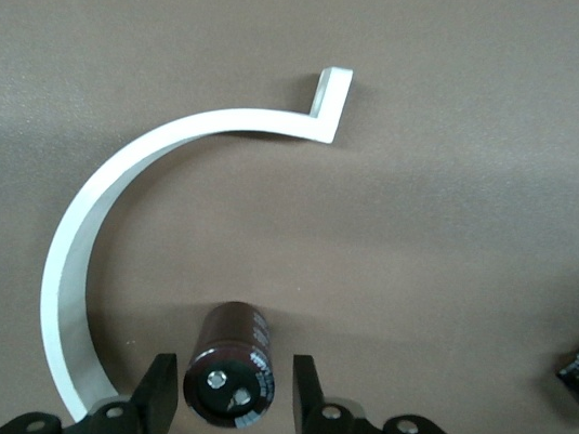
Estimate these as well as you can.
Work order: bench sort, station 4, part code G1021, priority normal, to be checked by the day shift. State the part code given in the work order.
G1021

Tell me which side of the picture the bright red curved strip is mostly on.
The curved strip is white, not red, and it is mostly on the left.

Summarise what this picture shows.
A white curved strip with a bent end and a dark brown capacitor lie on a plain grey-brown surface, with black gripper fingers at the bottom and a small dark object at the right edge.

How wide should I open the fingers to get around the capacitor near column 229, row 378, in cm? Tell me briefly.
About 2.7 cm.

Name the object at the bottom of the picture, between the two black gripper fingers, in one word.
Capacitor

